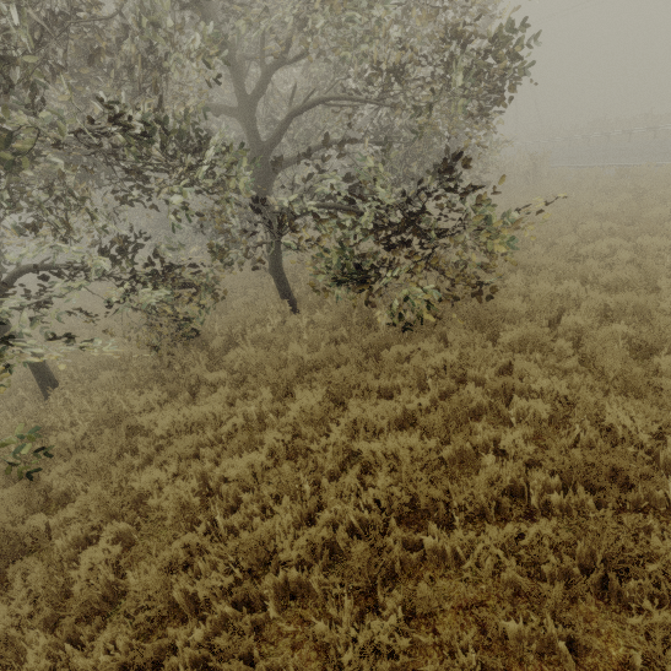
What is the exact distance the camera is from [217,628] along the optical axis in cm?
379

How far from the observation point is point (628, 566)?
327cm

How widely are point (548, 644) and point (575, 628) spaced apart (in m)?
0.30

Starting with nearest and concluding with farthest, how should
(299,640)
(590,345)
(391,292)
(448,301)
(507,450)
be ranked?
(299,640)
(507,450)
(448,301)
(590,345)
(391,292)

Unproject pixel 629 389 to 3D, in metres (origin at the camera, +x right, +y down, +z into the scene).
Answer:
(3.92, 0.72, 5.16)

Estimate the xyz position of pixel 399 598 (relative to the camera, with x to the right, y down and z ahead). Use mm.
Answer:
(574, 2361, 3475)

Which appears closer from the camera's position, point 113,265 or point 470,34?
point 470,34

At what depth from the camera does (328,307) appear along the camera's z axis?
10.7m

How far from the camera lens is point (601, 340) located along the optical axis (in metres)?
6.22

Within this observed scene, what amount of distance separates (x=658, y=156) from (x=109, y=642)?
2752cm

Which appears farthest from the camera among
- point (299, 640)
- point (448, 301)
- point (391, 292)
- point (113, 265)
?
point (391, 292)

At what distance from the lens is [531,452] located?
4691 mm

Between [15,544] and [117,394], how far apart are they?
8.85 ft

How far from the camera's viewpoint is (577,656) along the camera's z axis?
306cm

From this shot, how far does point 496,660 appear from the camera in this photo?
2.94 m

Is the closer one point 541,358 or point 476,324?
point 541,358

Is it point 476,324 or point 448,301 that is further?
point 476,324

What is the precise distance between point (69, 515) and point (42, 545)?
1.80 ft

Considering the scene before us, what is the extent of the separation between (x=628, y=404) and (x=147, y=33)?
817cm

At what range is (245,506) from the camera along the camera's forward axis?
5091mm

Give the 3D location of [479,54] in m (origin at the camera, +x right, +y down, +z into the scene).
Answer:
(2.55, -4.98, 7.03)

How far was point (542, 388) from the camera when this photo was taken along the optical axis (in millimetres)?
5686

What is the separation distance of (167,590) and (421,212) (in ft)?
19.9
